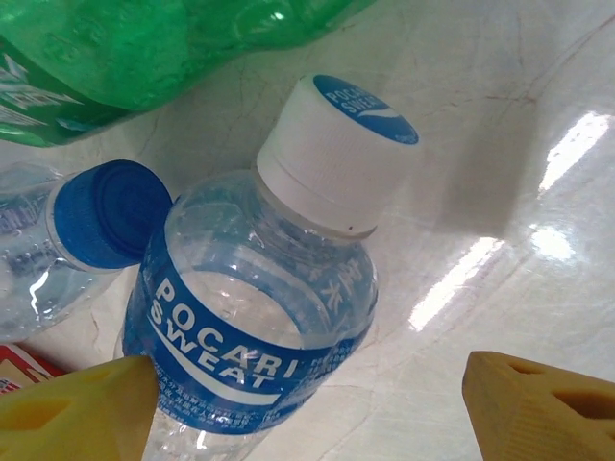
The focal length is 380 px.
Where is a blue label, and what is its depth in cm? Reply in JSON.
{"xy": [229, 381], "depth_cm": 8.4}
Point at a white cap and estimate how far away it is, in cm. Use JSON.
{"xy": [336, 154], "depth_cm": 7.2}
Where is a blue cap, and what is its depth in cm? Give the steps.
Position in the image: (110, 208)
Opposite edges: (79, 260), (137, 163)
Size in the image = sqrt((137 - 79)^2 + (260 - 163)^2) = 113 px
Actual size ≈ 3.4 cm
Depth = focal length * actual size / size in the image = 380 * 3.4 / 113 = 11.4 cm
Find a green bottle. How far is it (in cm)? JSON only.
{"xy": [86, 62], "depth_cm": 7.0}
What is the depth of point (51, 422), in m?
0.061
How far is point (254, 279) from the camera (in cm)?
8.0
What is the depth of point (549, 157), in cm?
9.9
